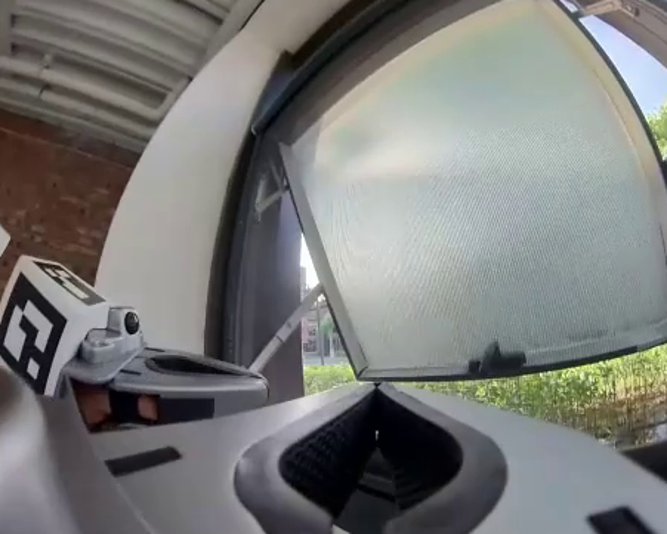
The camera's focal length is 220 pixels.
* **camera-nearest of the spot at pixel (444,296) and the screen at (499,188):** The screen at (499,188)
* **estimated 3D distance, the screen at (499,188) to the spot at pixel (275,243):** 0.550m
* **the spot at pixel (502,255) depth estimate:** 0.346m
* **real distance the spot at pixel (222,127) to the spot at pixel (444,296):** 0.798m
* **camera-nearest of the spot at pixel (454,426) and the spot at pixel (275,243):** The spot at pixel (454,426)
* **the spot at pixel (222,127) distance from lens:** 0.629m
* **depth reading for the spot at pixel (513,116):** 0.284m
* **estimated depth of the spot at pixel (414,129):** 0.425m
